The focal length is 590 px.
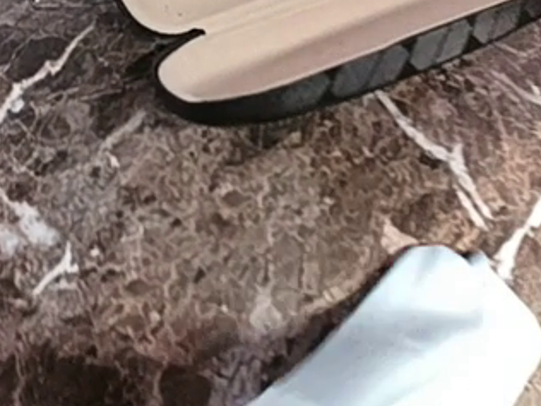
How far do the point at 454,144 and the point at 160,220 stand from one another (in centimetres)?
11.1

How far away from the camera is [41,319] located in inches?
6.21

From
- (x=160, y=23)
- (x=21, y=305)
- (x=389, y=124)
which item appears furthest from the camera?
(x=389, y=124)

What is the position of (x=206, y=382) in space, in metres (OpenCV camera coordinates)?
(-0.018, 0.053, 0.167)

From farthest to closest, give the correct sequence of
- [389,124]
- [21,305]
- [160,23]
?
[389,124] > [160,23] > [21,305]

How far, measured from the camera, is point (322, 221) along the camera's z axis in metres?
0.188

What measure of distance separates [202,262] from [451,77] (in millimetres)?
119

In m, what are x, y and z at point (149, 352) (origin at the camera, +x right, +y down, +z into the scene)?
(-0.034, 0.043, 0.164)

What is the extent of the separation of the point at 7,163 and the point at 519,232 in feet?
0.592

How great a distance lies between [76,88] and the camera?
0.176 meters

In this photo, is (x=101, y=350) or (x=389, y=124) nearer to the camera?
(x=101, y=350)

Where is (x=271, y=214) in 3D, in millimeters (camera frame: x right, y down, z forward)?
(0, 4, 184)

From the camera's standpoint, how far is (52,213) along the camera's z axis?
166 mm

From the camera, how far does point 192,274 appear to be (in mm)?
173

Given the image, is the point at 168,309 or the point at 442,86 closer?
the point at 168,309

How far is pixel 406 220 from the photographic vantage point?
0.197 m

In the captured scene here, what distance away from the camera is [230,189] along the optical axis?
18.2 cm

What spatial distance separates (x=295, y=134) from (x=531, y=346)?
0.382 ft

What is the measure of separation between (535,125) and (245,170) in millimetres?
125

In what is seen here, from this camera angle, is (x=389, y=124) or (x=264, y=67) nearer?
(x=264, y=67)

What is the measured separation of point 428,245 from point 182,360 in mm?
89

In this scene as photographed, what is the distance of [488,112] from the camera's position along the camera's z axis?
0.717 ft

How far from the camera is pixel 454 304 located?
18.9 centimetres
